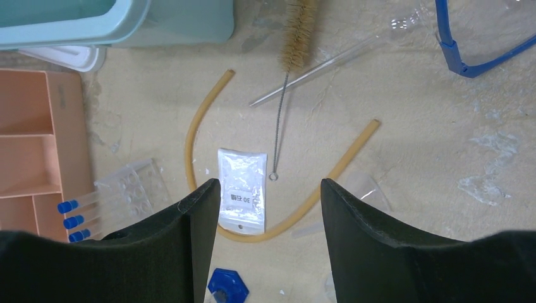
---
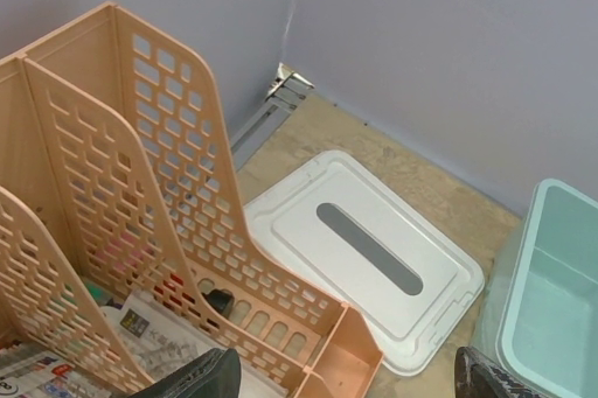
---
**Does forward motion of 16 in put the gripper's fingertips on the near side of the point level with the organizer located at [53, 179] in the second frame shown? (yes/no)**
no

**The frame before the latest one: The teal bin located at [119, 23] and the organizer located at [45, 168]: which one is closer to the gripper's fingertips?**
teal bin

